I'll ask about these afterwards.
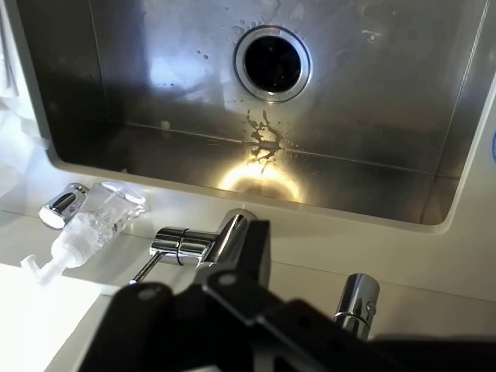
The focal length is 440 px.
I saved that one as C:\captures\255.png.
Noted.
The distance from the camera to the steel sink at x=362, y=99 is 666 mm.
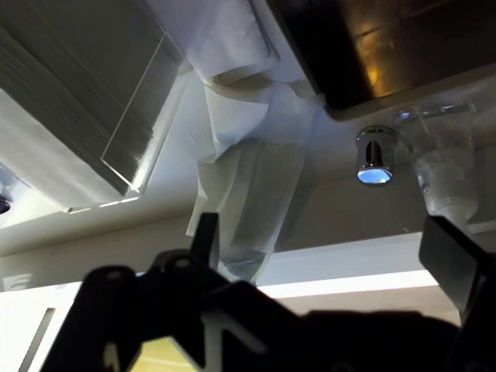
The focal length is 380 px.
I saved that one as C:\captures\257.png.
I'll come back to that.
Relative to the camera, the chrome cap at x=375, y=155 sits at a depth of 428 mm.
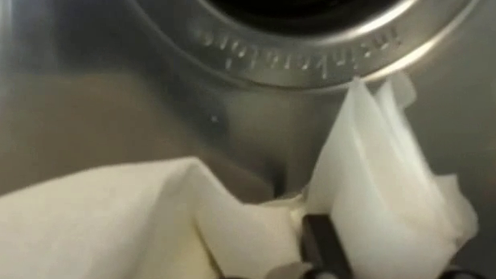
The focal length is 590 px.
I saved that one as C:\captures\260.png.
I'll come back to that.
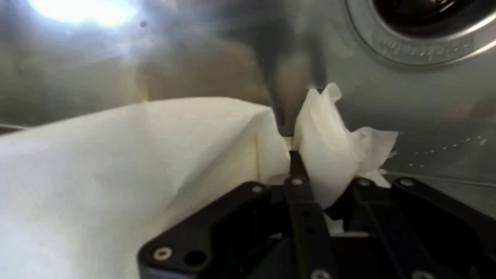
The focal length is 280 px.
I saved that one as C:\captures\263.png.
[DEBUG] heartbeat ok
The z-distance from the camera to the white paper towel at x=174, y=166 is 138 mm.
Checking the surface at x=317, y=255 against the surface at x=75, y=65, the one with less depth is the surface at x=317, y=255.
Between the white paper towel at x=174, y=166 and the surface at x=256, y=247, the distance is 54 mm.
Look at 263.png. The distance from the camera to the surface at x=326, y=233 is 88 mm.
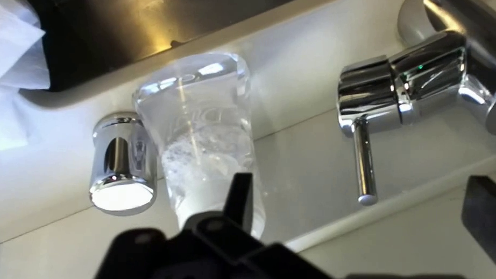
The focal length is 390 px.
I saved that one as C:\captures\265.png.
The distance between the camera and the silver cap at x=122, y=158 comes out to 269 mm.
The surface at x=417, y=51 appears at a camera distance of 240 mm.
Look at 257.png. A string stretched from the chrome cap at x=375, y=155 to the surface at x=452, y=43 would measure 175 mm.
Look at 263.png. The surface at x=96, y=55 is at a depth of 148 mm.
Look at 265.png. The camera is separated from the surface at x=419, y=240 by 270 mm.
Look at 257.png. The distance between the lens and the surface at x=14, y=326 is 942 mm.
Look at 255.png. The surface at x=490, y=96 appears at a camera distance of 450 mm.
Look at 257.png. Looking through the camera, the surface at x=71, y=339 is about 84 mm away.
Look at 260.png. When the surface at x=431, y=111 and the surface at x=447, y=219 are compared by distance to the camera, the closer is the surface at x=447, y=219.
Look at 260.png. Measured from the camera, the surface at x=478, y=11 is 180 mm away.
